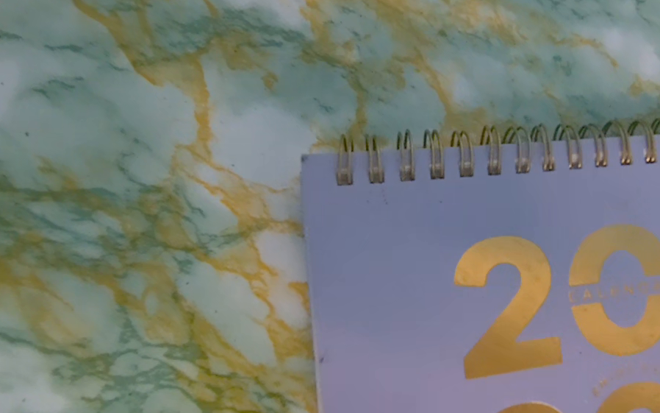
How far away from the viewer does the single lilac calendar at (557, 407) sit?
roughly 13.5 centimeters

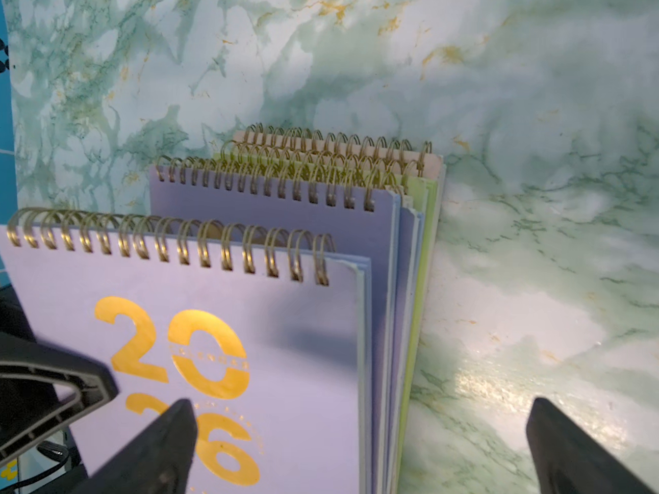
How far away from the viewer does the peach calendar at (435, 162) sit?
roughly 16.2 centimeters

